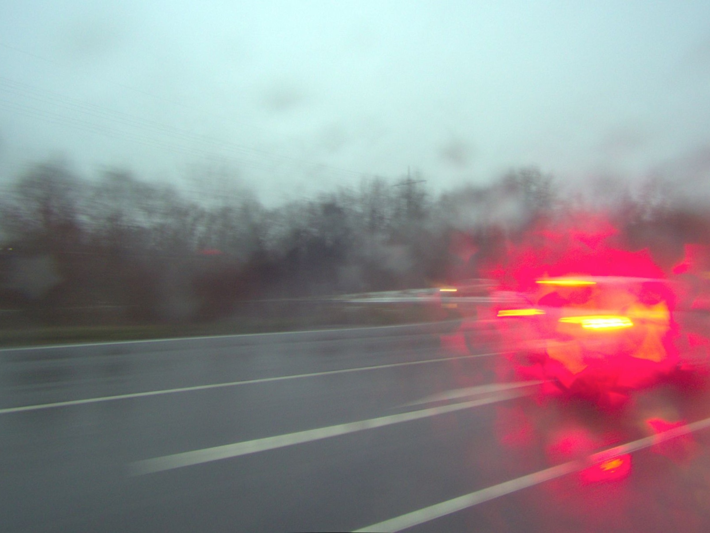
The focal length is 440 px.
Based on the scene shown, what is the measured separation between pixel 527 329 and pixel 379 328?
421 centimetres

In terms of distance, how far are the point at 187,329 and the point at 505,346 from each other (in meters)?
6.27

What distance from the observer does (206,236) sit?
23019 millimetres

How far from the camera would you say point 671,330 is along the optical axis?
6.17 m

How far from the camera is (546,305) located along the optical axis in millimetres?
5896

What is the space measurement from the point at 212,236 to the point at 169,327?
14.1 m

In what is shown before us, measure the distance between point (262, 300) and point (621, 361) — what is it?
1178cm

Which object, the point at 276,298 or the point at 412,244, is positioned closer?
the point at 276,298

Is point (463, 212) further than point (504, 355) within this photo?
Yes

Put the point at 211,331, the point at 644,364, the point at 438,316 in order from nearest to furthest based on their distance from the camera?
the point at 644,364, the point at 211,331, the point at 438,316

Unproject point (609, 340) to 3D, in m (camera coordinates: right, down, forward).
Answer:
(3.12, 0.88, 5.44)

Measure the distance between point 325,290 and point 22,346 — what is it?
35.1 feet

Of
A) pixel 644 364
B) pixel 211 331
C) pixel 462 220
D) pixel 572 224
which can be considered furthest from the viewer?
pixel 462 220

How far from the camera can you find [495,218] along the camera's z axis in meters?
60.7

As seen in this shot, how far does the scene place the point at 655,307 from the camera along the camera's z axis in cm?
603

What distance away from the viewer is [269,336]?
27.4 ft

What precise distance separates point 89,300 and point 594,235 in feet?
179

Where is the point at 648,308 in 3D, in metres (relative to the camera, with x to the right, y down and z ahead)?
(3.91, 0.54, 5.94)

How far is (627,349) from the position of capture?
566 cm

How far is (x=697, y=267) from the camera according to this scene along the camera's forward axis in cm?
2889

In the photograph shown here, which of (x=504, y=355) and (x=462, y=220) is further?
(x=462, y=220)

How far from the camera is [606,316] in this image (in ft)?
18.2

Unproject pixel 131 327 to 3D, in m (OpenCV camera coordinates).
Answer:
(-4.83, 1.26, 9.29)
